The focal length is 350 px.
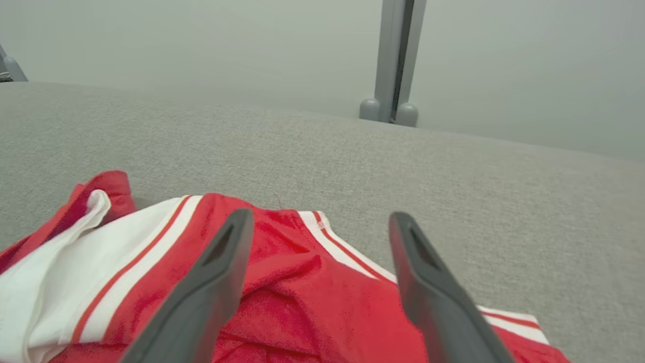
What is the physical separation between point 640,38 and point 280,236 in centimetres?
57.5

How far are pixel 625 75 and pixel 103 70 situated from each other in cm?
101.2

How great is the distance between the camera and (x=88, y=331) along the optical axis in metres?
0.151

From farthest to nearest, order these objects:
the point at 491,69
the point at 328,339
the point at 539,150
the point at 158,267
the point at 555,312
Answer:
the point at 491,69 > the point at 539,150 > the point at 555,312 > the point at 158,267 > the point at 328,339

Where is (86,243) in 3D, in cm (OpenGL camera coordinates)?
(-12.4, -3.3, -18.0)

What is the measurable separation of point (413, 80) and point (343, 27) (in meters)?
0.148

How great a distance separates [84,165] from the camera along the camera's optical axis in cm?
31.7

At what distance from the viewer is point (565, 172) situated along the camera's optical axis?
309 mm

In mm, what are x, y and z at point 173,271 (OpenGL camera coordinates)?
(-77, -46, -176)

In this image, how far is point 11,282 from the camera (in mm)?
153

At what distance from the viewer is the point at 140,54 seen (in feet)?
2.479

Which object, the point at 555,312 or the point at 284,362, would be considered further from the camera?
the point at 555,312

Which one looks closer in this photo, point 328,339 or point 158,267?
point 328,339

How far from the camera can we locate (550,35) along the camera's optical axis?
1.643ft

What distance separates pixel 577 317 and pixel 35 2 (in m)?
1.069

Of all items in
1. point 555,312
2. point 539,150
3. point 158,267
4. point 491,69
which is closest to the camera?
point 158,267

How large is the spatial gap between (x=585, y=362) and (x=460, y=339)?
0.172 m

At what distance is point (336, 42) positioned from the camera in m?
0.612

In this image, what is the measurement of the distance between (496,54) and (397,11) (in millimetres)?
167

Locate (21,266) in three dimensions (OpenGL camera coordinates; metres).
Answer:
(-0.143, -0.040, -0.159)

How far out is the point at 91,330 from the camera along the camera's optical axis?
15.1 centimetres

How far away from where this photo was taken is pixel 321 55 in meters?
0.633
